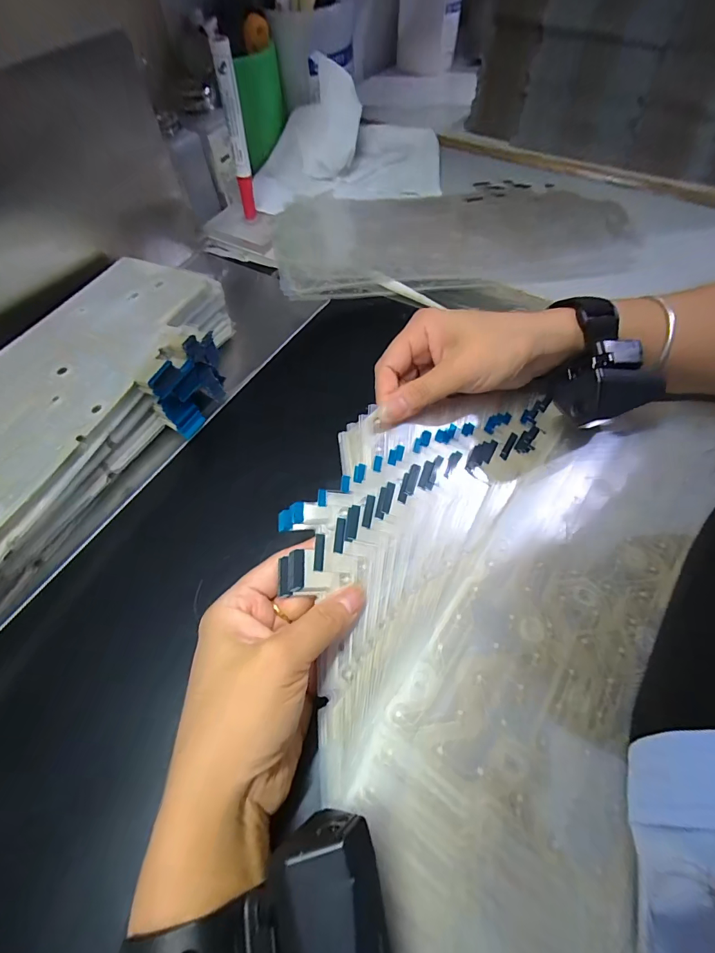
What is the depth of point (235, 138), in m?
0.40
